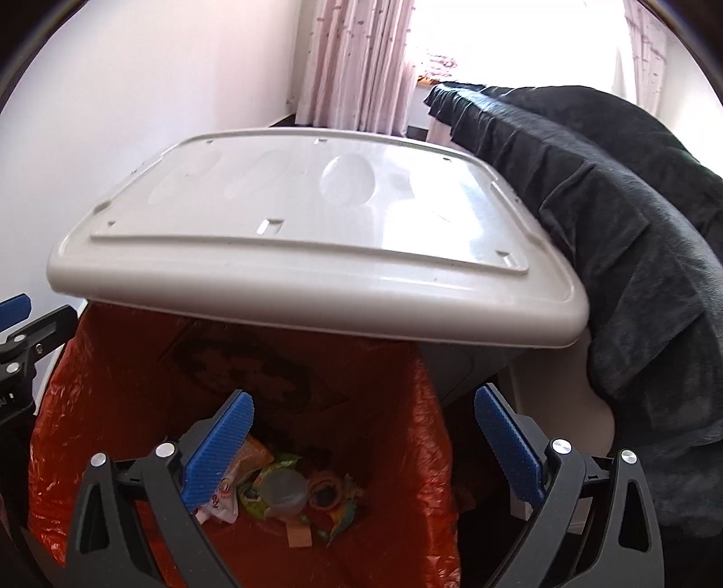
nearer the camera? pixel (485, 243) or pixel (394, 180)
Answer in a sentence. -> Between pixel (485, 243) and pixel (394, 180), the one that comes first in depth is pixel (485, 243).
nearer the camera? pixel (361, 443) or pixel (454, 102)
Answer in a sentence. -> Between pixel (361, 443) and pixel (454, 102), the one that comes first in depth is pixel (361, 443).
nearer the camera? pixel (207, 446) or pixel (152, 161)
Answer in a sentence. -> Between pixel (207, 446) and pixel (152, 161), the one that comes first in depth is pixel (207, 446).
Tell me the distance from the viewpoint to pixel (424, 390). Answer in a sentence. -> From the viewpoint of this photo, pixel (424, 390) is 0.202 meters away.
How distant is pixel (394, 180) from pixel (485, 243)? Answer in a sentence. -> As the crow flies, pixel (485, 243) to pixel (394, 180) is 0.152 meters.
Compute the norm of the vector from pixel (424, 390) to pixel (207, 446). Answer in a sentence. -> The estimated distance from pixel (207, 446) to pixel (424, 390) is 0.165 meters.
